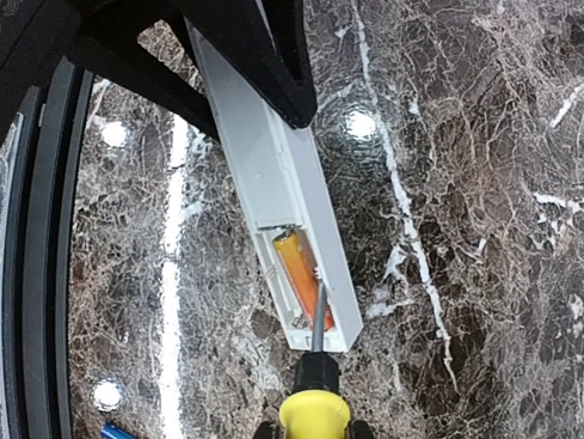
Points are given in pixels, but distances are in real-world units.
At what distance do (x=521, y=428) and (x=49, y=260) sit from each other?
325 millimetres

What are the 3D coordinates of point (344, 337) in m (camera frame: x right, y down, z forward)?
(0.021, 0.048, 0.162)

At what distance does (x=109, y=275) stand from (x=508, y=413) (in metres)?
0.262

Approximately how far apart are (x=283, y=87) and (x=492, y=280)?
175 millimetres

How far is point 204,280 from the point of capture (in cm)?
23.2

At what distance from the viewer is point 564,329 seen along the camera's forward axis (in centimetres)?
21.5

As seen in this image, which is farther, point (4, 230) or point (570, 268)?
point (4, 230)

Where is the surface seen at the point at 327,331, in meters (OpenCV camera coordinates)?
(0.014, 0.046, 0.163)

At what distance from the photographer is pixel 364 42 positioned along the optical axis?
252 millimetres

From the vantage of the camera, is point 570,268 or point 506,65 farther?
point 506,65

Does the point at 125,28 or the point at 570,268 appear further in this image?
the point at 570,268

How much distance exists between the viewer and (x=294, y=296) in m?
0.167

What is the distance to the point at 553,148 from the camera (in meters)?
0.235

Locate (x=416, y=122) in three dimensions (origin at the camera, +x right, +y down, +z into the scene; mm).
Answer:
(77, -60, 241)

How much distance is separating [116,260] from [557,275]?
0.911 ft

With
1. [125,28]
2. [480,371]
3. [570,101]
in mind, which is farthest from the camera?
[570,101]

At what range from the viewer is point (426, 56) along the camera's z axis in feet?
0.817

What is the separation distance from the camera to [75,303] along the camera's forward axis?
233 millimetres

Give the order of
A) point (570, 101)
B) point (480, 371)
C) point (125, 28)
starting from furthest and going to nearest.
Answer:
point (570, 101)
point (480, 371)
point (125, 28)

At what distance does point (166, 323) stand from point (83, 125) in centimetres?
14.6

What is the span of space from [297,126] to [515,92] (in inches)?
7.42

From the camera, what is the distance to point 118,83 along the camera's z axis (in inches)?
5.15

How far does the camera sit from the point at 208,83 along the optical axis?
144mm
